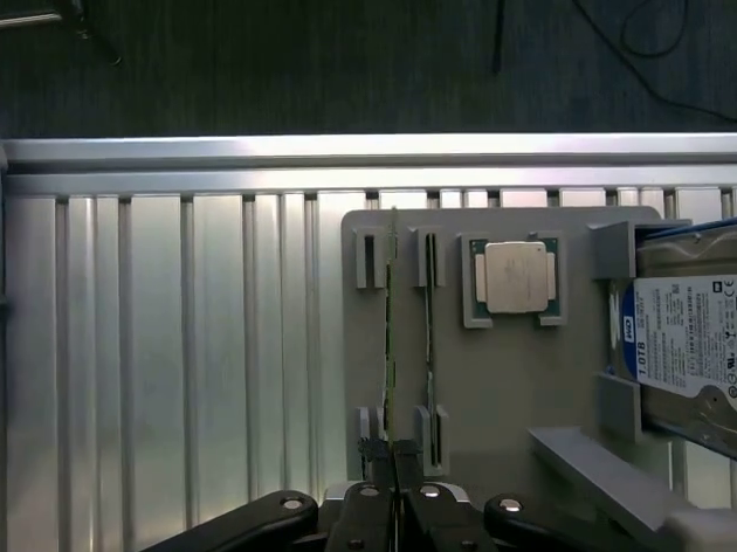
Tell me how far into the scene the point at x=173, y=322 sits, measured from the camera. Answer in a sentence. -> Seen from the camera, the point at x=173, y=322 lies at a depth of 29.3 cm.
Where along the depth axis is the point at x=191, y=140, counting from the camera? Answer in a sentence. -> The depth of the point at x=191, y=140 is 29.5 cm.
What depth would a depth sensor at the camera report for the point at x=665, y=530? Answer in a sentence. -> Looking through the camera, the point at x=665, y=530 is about 16.2 cm away.
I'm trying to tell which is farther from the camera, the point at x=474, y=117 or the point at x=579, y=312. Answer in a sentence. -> For the point at x=474, y=117 versus the point at x=579, y=312, the deeper object is the point at x=474, y=117.
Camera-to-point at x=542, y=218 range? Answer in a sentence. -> From the lens, the point at x=542, y=218 is about 29.3 cm away.
